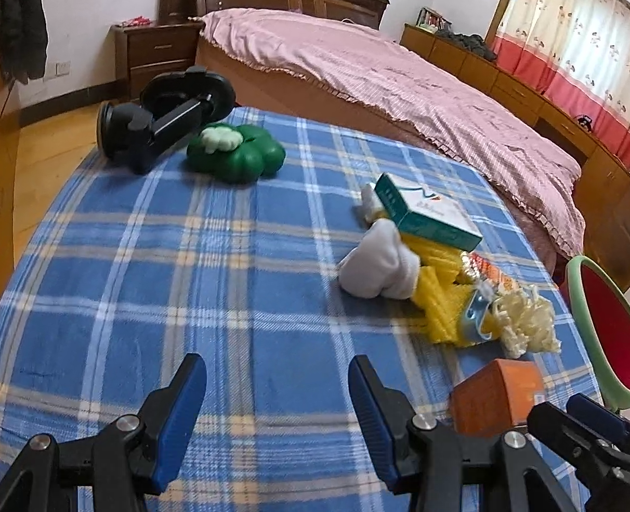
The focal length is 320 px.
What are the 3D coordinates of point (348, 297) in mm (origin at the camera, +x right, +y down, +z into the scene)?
(24, 29, 226)

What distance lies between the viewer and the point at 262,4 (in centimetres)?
163.4

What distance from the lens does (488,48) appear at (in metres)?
2.38

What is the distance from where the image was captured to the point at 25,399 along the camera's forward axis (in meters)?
0.11

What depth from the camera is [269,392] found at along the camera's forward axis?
0.17m

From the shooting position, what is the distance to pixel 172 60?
1.38 metres

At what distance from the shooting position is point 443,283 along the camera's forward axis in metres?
0.23

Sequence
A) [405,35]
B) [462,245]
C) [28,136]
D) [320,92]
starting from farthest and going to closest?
1. [405,35]
2. [28,136]
3. [320,92]
4. [462,245]

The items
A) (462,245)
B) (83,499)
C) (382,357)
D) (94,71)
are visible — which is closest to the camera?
(83,499)

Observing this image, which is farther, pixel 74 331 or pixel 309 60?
pixel 309 60

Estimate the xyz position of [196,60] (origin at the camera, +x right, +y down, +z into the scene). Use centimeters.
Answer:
(-61.9, -110.4, 144.2)

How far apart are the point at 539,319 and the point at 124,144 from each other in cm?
39.7

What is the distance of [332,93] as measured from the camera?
0.98m

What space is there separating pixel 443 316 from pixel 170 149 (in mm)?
300

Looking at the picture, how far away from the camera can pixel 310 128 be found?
1.344 ft

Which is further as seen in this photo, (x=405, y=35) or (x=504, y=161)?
(x=405, y=35)

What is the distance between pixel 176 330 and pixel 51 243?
0.439ft

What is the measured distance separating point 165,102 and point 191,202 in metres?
0.16

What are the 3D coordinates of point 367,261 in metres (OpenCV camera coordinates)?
(0.033, 0.003, 0.200)

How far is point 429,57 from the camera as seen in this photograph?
8.987ft

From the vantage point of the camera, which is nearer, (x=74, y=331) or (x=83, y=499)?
(x=83, y=499)

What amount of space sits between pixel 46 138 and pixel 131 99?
20.54 inches

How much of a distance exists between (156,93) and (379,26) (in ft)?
10.14
